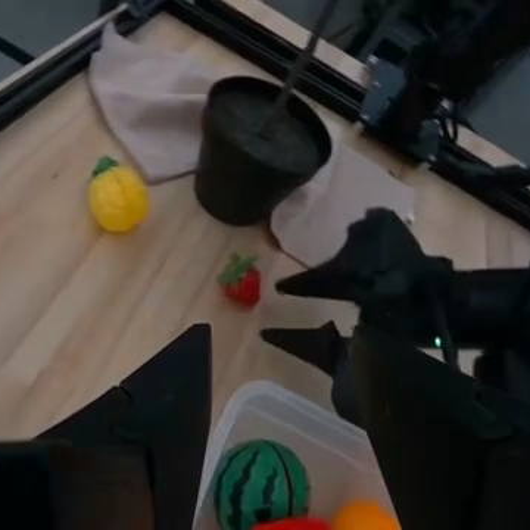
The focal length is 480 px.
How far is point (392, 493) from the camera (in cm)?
8.6
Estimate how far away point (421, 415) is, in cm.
7.4
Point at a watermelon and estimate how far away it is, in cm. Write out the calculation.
Position in the image: (259, 483)
Opposite edges: (213, 494), (305, 470)
Apparent size = √((305 − 213)² + (494 − 470)²) = 95 px
True size ≈ 5.7 cm
Depth = focal length × true size ÷ apparent size = 480 × 5.7 ÷ 95 = 28.8 cm
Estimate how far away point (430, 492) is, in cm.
7.2
